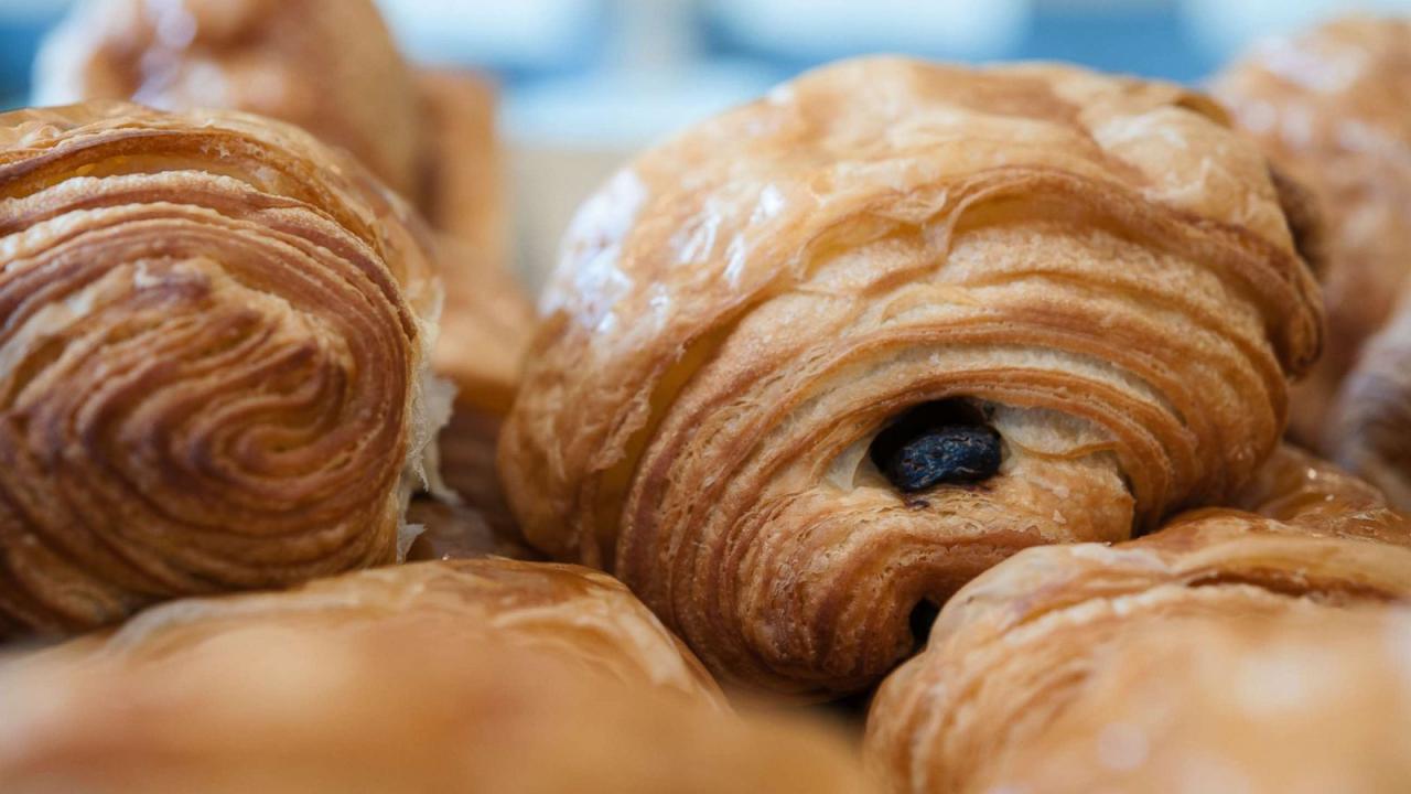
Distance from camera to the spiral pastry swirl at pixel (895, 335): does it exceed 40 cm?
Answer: No
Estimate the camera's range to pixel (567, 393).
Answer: 20.9 cm
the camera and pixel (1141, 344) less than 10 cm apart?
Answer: No
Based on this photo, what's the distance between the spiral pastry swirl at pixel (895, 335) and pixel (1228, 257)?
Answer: 3.9 cm
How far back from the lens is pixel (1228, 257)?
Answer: 20.2 cm
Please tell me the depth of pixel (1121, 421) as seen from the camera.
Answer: 19.6 cm
